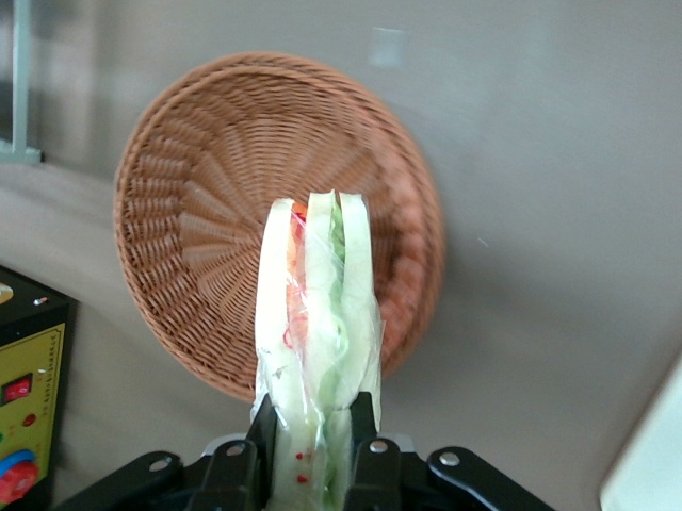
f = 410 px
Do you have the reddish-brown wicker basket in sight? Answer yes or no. yes
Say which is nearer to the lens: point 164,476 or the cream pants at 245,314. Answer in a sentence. I can't spot any cream pants.
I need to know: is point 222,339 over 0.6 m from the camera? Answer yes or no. no
